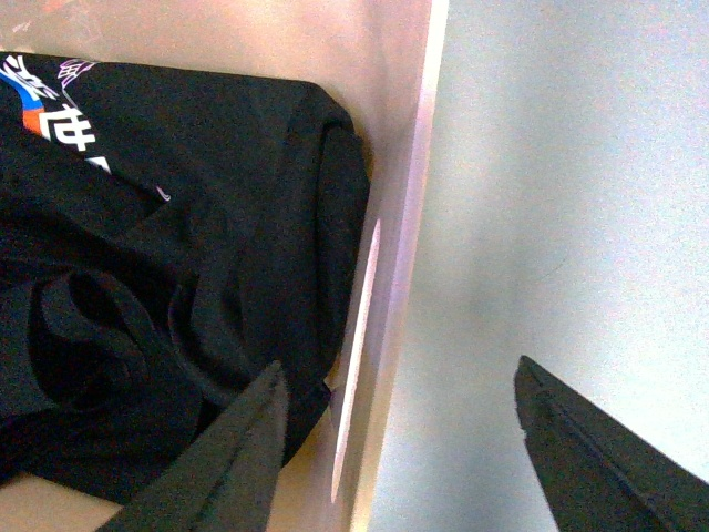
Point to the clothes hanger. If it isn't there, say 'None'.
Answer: None
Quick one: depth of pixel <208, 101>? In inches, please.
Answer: 8.0
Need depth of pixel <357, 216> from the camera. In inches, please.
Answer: 7.3
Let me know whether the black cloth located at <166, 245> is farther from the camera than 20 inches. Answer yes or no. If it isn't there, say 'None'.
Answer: no
